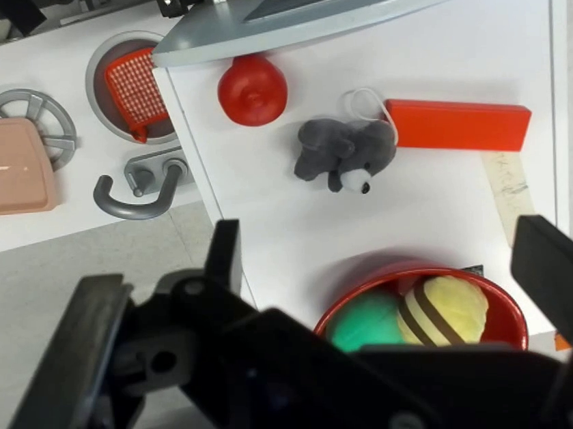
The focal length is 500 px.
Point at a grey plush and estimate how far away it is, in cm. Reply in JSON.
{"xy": [344, 149], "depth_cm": 30.3}
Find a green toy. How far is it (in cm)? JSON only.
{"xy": [365, 321], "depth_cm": 35.1}
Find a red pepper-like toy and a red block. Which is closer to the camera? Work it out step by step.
Red pepper-like toy: at (254, 91), depth ≈ 27.9 cm
Red block: at (461, 125), depth ≈ 32.5 cm
Compare the depths: 27.9 < 32.5
Answer: red pepper-like toy
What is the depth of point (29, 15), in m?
0.416
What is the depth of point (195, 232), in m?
1.312
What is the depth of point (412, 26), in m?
0.309
